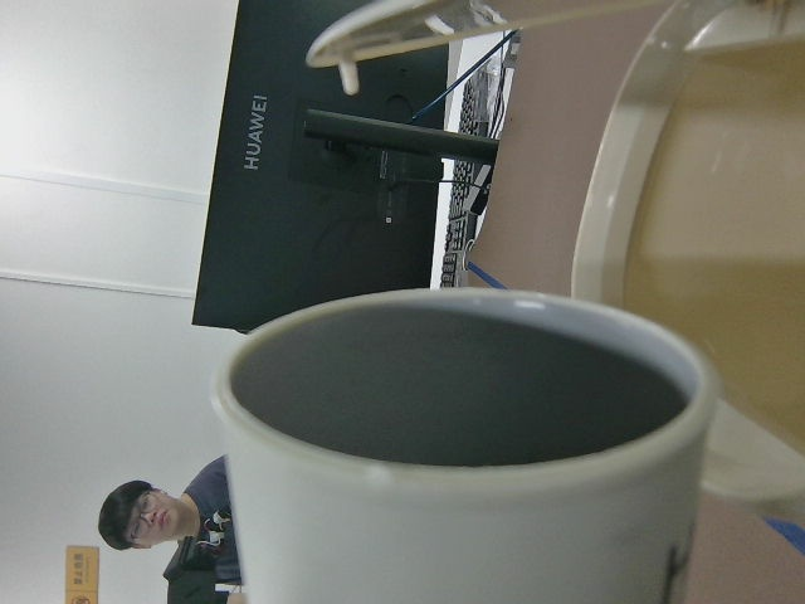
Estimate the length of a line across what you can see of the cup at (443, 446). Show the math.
Physical size ≈ 7.4 cm
Opposite edges: (227, 446), (702, 446)
Size in pixels = 702 - 227 = 475 px
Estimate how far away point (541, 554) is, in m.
0.07
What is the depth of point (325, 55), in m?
0.16
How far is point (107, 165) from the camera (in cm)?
239.5
